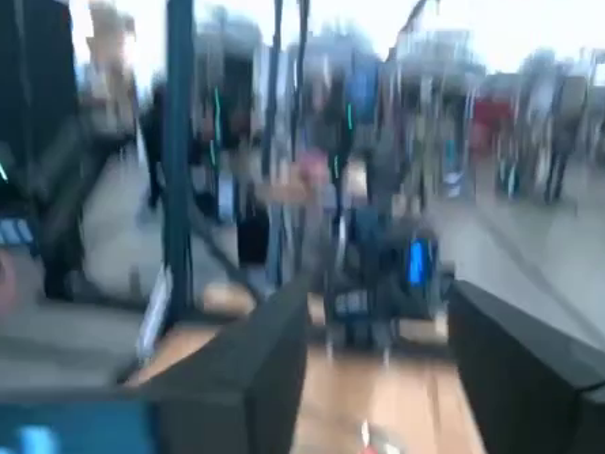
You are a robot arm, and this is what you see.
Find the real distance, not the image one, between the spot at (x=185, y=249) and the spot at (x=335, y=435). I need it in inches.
17.7 in
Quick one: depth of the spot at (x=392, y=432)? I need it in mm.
628 mm
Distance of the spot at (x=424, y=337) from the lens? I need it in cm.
89.8 cm
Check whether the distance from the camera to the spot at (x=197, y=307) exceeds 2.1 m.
No
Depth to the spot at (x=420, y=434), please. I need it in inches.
24.7 in
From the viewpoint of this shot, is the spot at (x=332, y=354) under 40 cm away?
No
